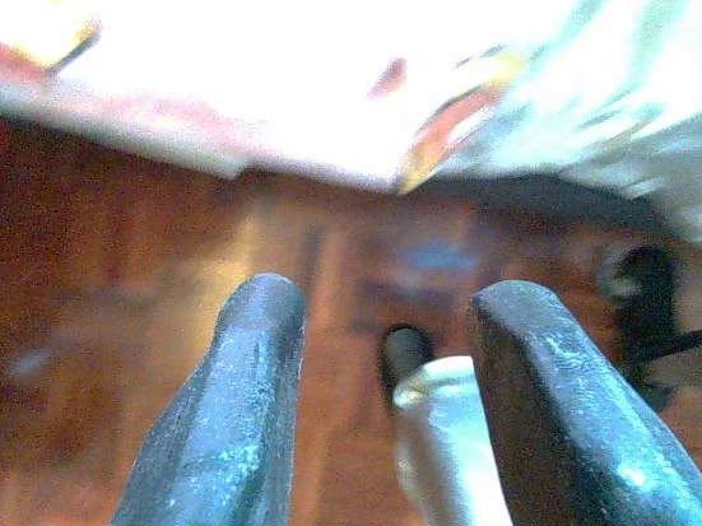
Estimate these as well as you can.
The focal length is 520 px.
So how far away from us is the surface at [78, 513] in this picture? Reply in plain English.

That's 68.9 cm.

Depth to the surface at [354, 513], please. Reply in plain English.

Roughly 65.3 cm.

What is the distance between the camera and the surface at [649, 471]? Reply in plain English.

I'd estimate 5.5 cm.

